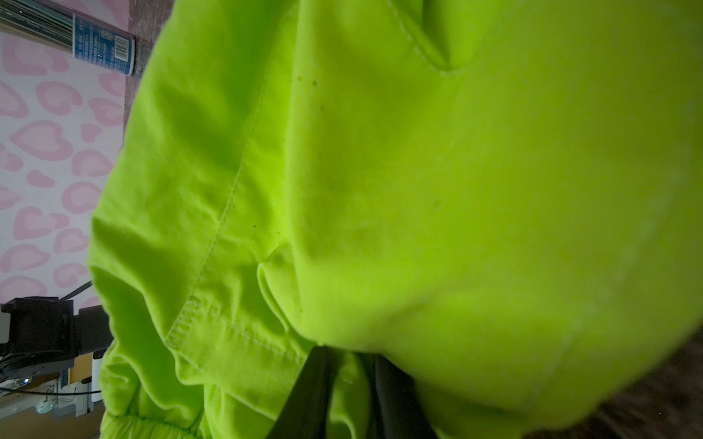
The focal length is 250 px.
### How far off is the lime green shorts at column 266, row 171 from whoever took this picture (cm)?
9.8 centimeters

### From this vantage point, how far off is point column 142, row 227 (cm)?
10.6 centimeters

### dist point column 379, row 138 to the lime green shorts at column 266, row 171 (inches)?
2.0 inches

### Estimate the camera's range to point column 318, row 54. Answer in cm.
6.9 centimeters

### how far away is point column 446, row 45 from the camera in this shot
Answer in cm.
6.3 centimeters

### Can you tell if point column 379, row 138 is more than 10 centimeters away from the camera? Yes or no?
no

